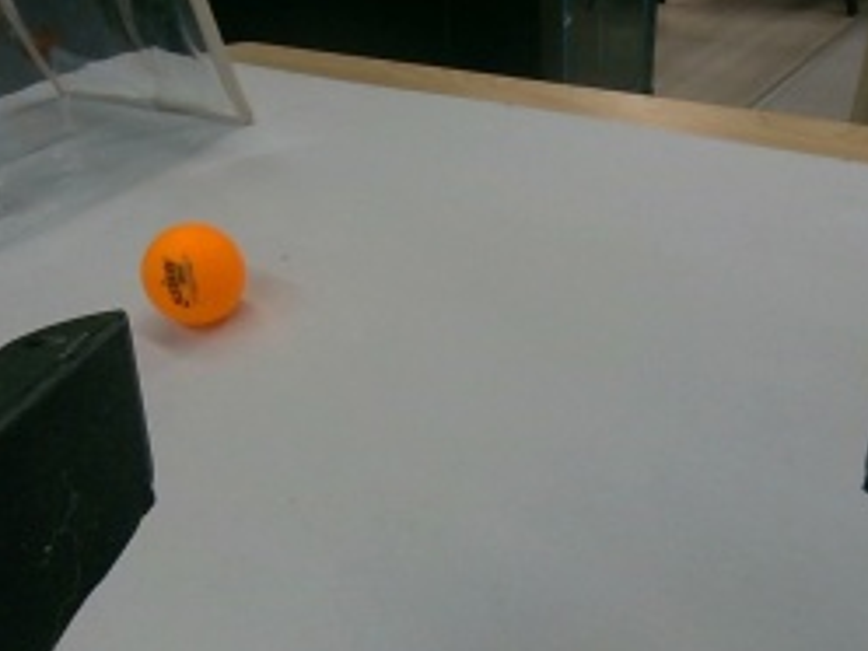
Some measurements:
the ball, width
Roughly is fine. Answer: 4cm
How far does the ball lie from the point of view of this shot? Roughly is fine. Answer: 29cm
